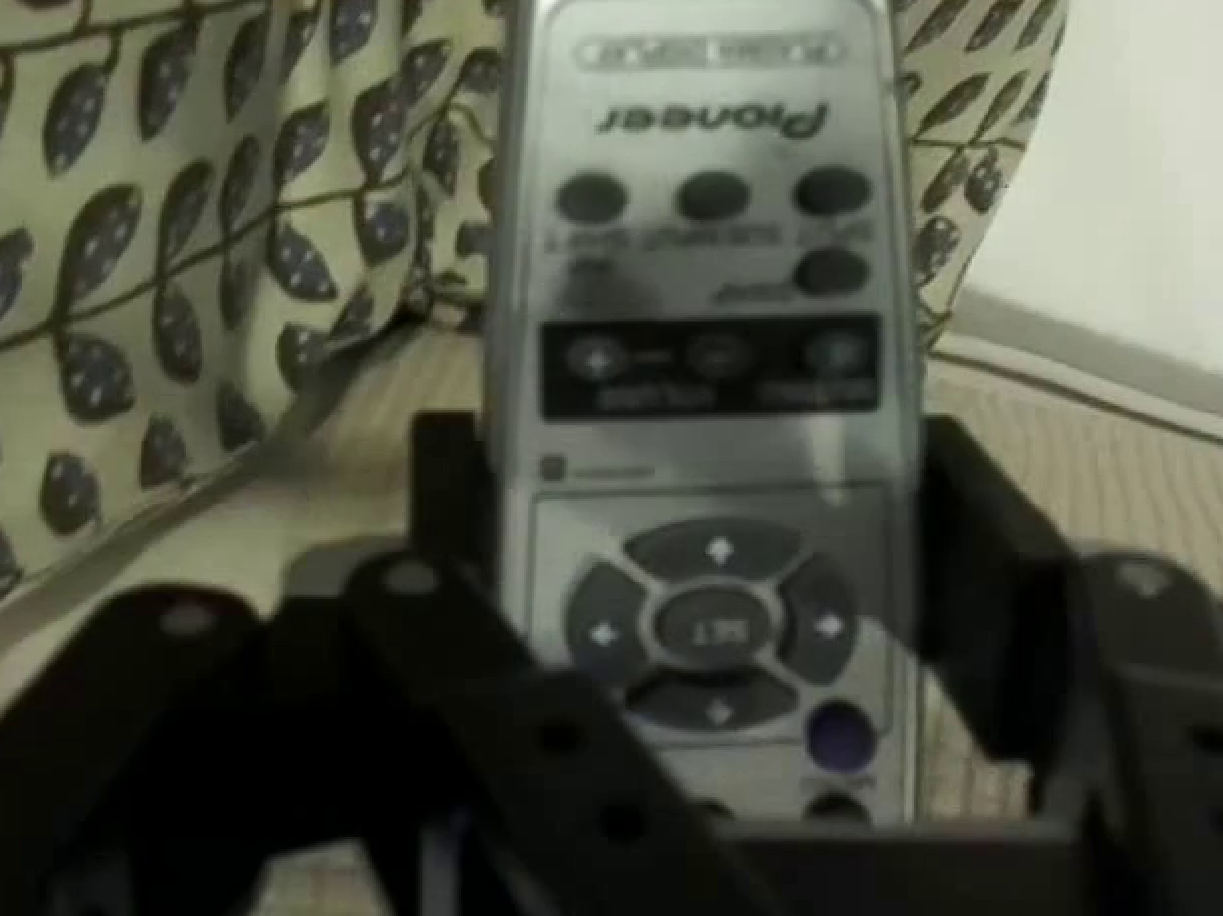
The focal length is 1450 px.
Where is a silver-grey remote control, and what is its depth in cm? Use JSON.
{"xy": [705, 339], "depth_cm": 14.8}
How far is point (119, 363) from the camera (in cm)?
24.1
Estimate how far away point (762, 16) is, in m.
0.146
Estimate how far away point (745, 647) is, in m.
0.151
